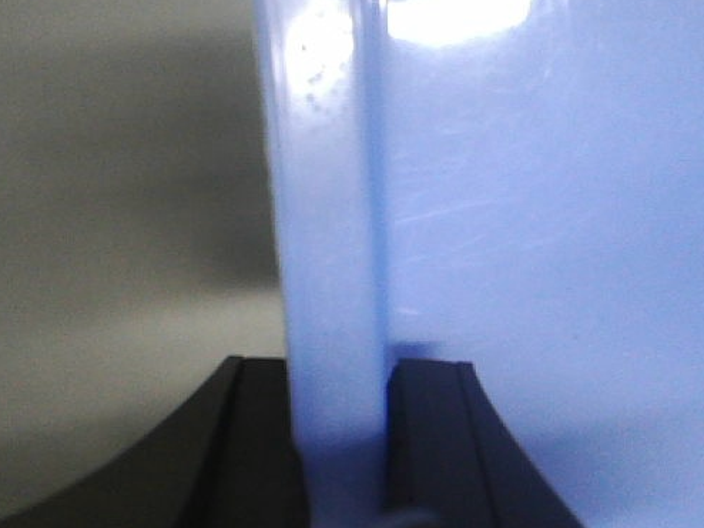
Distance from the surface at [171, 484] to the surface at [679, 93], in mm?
108
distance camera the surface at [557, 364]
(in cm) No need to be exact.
14
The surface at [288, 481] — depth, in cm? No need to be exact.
9
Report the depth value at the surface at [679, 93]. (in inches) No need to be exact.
5
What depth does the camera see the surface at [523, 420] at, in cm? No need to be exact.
15
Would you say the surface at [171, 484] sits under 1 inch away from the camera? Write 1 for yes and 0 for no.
0
